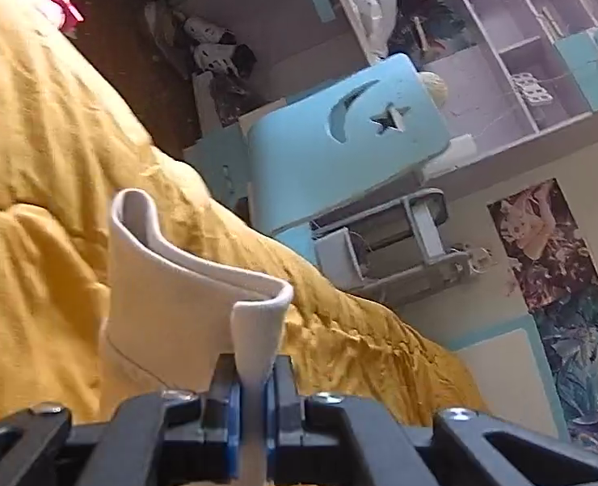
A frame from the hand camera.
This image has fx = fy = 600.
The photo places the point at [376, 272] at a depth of 1.94 m.
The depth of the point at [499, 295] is 2.13 m.
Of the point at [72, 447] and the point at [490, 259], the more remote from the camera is the point at [490, 259].
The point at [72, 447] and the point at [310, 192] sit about 1.17 m from each other.
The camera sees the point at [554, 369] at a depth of 1.98 m.
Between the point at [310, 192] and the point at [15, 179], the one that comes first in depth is the point at [15, 179].
